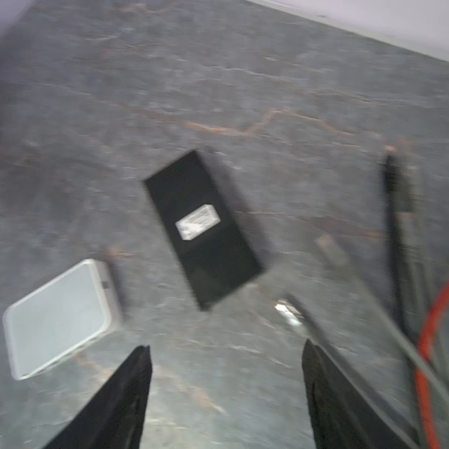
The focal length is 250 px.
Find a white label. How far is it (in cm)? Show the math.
Pixel: (201, 219)
Opposite edges: (179, 233), (215, 211)
Span in the image = sqrt((215 - 179)^2 + (233 - 211)^2) = 42 px
Physical span ≈ 4.0 cm
Depth = focal length * physical span / span in the image = 250 * 4.0 / 42 = 23.8 cm
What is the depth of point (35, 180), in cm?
32.9
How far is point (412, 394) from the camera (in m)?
0.200
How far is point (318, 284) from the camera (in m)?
0.234
